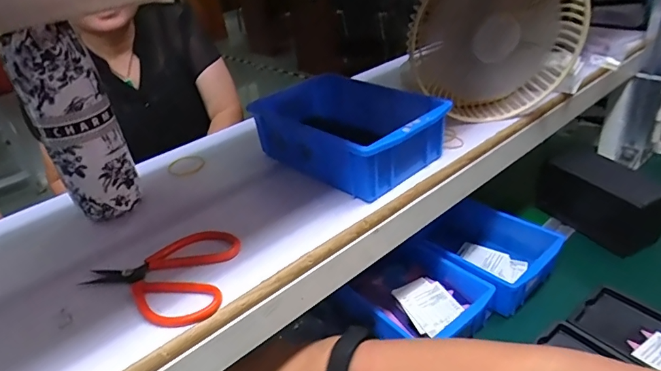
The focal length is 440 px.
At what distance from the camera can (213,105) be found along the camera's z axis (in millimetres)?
1006

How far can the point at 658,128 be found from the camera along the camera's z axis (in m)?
0.820

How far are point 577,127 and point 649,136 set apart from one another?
11.9cm

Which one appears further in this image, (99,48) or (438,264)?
(99,48)

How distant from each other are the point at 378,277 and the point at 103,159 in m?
0.386

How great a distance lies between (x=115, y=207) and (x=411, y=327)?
360 mm

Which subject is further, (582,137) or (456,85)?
(582,137)

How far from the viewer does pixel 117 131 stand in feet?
1.413

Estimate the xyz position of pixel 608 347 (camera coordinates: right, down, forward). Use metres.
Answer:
(0.322, 0.187, 0.513)

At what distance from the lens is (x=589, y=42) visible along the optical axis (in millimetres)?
668

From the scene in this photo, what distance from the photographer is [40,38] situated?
36.1 centimetres

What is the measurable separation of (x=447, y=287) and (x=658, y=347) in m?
0.241

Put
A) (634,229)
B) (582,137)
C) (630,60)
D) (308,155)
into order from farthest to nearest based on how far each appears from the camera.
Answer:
(582,137)
(630,60)
(634,229)
(308,155)

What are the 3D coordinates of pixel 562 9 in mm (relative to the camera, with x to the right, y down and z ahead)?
(268, -203, 511)

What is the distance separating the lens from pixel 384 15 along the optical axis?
248.5 centimetres

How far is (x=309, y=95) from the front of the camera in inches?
21.83

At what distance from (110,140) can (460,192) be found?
0.383 metres

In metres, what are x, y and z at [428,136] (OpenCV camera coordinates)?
(0.100, -0.050, 0.456)

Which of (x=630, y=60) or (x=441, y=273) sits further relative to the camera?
(x=630, y=60)

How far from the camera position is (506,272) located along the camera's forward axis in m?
0.634

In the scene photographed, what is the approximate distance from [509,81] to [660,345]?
1.258 ft

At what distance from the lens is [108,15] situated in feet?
2.702

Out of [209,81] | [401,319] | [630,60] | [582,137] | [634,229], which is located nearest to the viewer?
[401,319]
